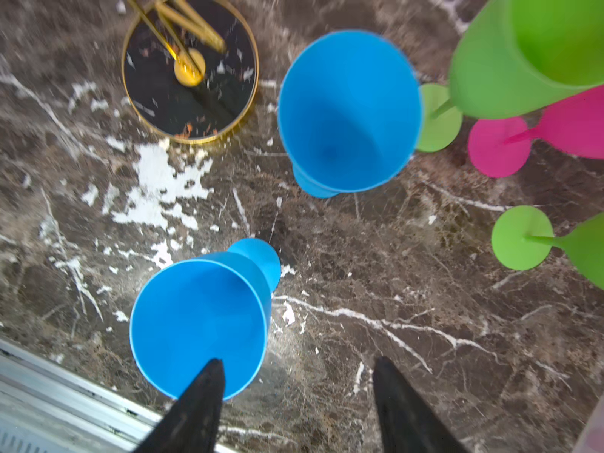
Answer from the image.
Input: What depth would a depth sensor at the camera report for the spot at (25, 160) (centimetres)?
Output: 30.5
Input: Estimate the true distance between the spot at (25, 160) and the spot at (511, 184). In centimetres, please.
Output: 59.8
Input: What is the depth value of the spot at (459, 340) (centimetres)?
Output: 32.4
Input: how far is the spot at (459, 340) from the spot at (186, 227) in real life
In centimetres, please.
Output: 36.9
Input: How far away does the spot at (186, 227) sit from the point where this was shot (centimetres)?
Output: 31.2
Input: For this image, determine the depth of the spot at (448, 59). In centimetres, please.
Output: 30.8
